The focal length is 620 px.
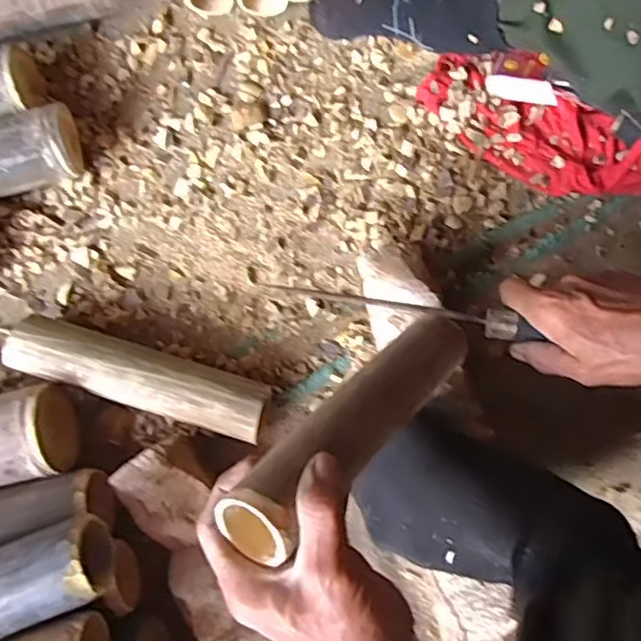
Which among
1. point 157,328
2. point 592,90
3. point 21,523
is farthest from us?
point 157,328

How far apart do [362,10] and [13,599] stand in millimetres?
575

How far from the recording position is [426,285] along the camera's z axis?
55.1 cm

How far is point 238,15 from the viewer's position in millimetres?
658

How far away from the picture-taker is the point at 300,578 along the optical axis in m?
0.368

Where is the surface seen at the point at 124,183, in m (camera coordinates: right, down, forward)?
(-0.201, -0.144, 0.640)

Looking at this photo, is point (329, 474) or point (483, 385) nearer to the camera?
point (329, 474)

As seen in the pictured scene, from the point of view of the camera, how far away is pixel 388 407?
1.455ft

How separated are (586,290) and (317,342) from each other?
0.828 ft

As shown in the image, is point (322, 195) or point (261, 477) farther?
point (322, 195)

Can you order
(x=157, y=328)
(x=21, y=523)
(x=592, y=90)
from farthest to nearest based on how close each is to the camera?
(x=157, y=328) → (x=21, y=523) → (x=592, y=90)

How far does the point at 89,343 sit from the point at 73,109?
0.261m

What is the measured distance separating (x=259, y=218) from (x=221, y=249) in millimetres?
49

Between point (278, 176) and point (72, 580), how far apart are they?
1.277 ft

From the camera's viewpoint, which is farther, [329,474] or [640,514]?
[640,514]

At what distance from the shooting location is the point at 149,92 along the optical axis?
2.144 ft

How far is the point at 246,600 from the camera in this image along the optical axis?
14.87 inches

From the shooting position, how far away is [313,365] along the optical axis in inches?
23.69

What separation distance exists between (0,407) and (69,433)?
0.211ft

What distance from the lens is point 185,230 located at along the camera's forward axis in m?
0.633

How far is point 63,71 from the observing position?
25.90 inches

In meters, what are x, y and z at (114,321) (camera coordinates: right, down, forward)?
(-0.198, -0.004, 0.620)

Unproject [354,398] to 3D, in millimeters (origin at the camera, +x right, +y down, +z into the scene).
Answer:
(24, 49, 433)
